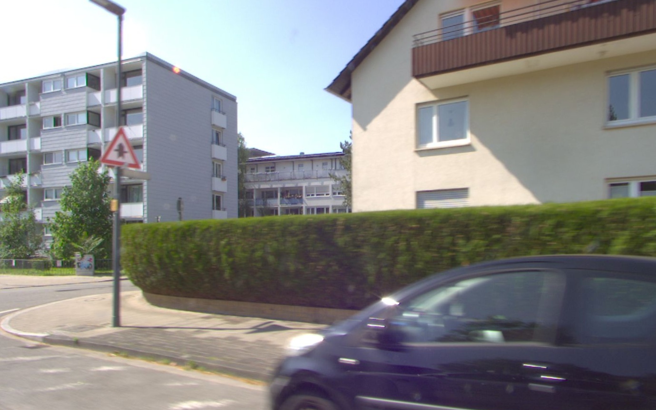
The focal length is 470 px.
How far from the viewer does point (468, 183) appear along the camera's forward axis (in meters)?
14.5

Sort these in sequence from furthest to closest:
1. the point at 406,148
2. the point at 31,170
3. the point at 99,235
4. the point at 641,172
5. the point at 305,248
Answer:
the point at 31,170
the point at 99,235
the point at 406,148
the point at 641,172
the point at 305,248

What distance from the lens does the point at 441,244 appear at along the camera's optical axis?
276 inches

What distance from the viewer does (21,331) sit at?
8.79 m

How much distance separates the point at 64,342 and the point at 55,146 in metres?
34.1

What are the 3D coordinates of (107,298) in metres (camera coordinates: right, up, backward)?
(-6.21, -2.56, -13.12)

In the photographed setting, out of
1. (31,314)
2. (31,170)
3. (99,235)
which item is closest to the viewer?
(31,314)

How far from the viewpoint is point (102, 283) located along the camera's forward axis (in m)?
19.0

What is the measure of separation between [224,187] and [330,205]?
26614 millimetres

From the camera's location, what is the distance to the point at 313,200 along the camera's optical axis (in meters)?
66.5

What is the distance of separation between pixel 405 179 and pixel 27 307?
11576 mm

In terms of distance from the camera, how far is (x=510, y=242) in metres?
6.56

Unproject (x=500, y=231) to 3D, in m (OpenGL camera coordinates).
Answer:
(2.45, -0.36, -6.59)

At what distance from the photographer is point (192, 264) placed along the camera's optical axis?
990 centimetres

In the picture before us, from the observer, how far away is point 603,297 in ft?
8.40

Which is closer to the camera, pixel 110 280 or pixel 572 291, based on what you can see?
pixel 572 291

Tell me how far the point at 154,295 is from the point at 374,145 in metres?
8.68

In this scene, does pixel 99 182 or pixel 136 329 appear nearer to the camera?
pixel 136 329

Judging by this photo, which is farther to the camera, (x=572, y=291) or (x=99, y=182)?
(x=99, y=182)

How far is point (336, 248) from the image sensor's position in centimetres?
800

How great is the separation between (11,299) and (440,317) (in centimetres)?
1389

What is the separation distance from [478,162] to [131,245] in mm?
10086

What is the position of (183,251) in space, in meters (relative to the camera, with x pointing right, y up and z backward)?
(-3.09, -0.97, -9.99)
